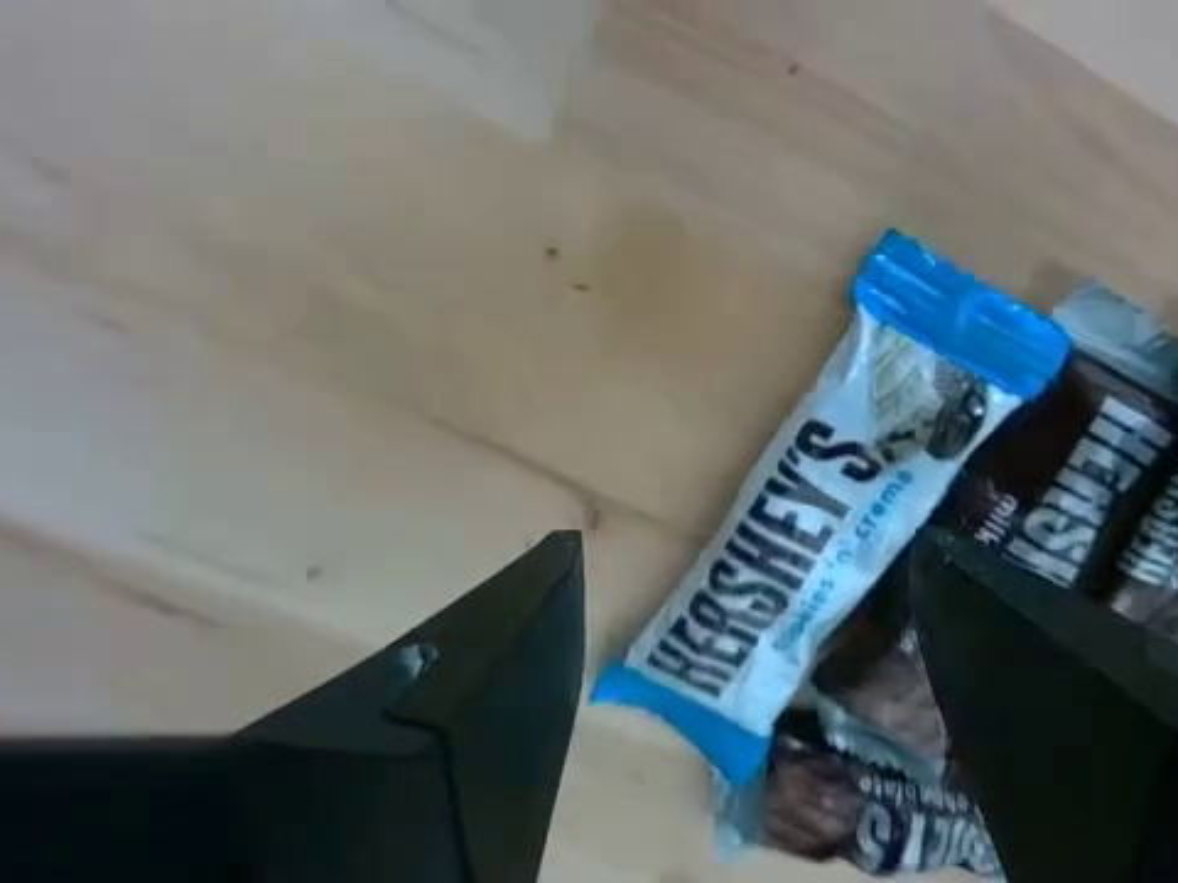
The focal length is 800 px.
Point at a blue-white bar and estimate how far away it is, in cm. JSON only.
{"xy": [828, 545], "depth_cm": 12.3}
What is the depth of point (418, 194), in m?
0.109
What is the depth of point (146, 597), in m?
0.135
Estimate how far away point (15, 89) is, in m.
0.102
